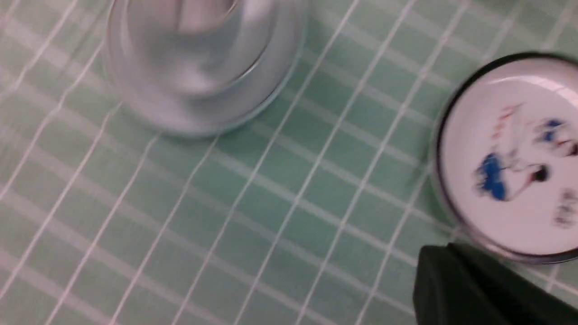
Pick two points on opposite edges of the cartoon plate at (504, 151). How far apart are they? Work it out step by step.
Physical size ≈ 18.0 cm
Edge pixels: (505, 57), (505, 256)
Apparent size = 256 - 57 = 199 px
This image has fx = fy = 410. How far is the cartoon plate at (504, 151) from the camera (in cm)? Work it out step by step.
Depth = focal length × physical size / apparent size = 410 × 18.0 / 199 = 37.1 cm
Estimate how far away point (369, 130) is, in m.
0.389
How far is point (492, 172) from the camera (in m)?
0.379
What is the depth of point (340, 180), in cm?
38.0
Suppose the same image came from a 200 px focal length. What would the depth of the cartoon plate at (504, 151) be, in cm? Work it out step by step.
Depth = focal length × physical size / apparent size = 200 × 18.0 / 199 = 18.1 cm
